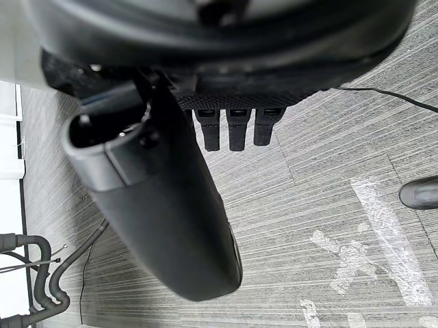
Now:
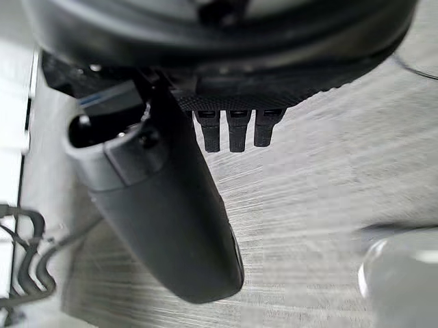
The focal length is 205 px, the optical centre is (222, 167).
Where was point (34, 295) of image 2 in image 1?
[51, 310]
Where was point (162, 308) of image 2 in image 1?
[164, 304]
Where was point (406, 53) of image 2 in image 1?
hidden
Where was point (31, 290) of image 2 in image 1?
[48, 306]
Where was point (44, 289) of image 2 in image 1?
[59, 303]
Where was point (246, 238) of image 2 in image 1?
hidden
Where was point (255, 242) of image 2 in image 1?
hidden
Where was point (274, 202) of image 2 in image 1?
[238, 202]
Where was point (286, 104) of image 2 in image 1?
on the gripper
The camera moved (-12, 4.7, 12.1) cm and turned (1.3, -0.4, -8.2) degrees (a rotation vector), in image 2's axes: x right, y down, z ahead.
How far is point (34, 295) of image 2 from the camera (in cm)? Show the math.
In image 1: (51, 310)
Lens distortion: small
With the camera's turn undone = (51, 310) rotated by (-1.3, 0.4, 8.2) degrees = (32, 290)
Shift in y = 290 - 295 = -5 px, too small to triangulate
Estimated depth ~ 79.1 cm
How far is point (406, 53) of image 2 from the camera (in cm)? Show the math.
In image 1: hidden, so can't triangulate
Estimated depth ~ 48.6 cm
